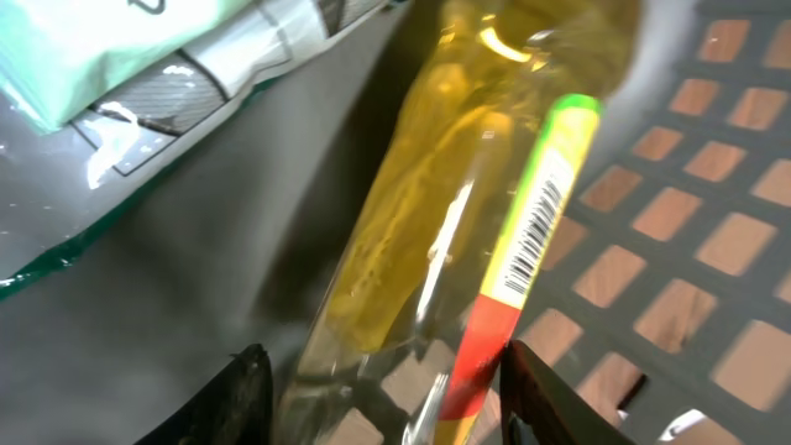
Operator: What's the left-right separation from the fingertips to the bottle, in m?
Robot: 0.020 meters to the right.
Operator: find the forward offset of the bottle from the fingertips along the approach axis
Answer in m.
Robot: It's 0.006 meters.
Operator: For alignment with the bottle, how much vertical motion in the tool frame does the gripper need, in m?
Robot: Looks like 0.048 meters up.
